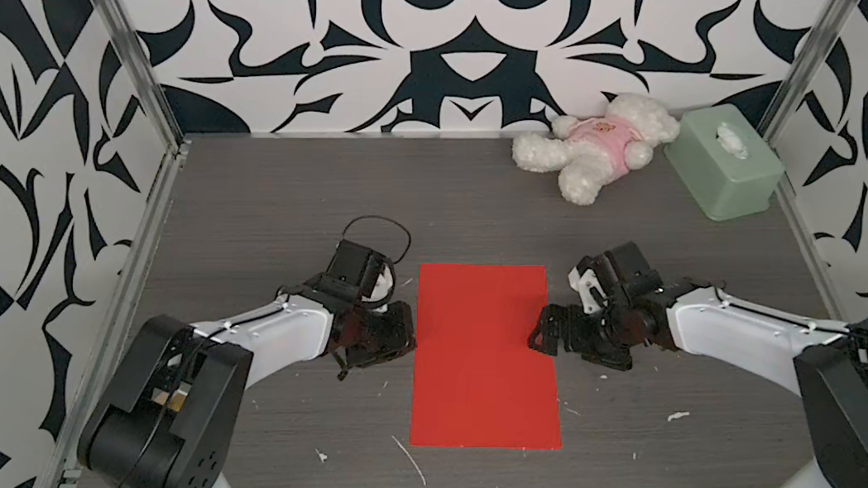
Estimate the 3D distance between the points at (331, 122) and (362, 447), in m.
0.629
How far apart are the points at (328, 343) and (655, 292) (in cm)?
36.8
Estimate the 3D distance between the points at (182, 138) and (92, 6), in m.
0.311
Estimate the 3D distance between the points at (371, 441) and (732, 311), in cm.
50.9
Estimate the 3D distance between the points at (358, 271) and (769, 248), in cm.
74.8
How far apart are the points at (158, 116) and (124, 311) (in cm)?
37.1
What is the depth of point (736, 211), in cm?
110.1
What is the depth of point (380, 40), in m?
1.101
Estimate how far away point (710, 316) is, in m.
0.619
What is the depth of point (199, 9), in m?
1.044
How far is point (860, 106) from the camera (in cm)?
100.4
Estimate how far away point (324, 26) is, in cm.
107.9
